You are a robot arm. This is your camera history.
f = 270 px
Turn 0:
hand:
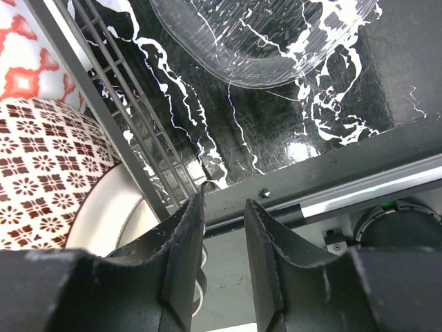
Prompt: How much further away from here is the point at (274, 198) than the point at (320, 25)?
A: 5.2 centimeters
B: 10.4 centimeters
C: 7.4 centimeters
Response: C

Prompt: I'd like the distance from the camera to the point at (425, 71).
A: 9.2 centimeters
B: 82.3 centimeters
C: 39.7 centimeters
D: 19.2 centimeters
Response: D

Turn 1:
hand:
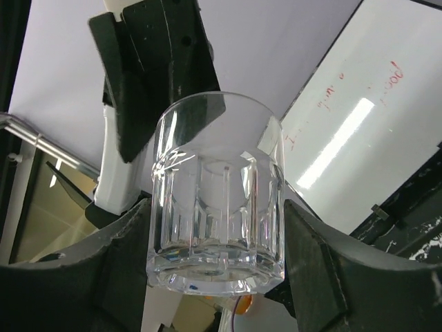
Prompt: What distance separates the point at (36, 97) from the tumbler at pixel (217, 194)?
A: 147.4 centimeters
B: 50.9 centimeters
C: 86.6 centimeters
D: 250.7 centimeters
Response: C

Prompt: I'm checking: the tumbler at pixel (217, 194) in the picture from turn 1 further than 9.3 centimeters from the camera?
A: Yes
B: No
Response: A

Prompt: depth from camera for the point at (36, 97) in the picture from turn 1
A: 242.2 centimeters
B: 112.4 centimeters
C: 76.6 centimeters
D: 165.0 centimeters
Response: C

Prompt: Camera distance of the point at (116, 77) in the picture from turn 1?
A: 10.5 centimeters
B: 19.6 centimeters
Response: B

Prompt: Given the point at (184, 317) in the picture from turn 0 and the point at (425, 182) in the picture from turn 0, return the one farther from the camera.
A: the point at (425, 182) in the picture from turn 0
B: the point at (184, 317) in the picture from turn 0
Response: A

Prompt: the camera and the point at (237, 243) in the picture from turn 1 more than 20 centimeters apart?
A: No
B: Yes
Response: A

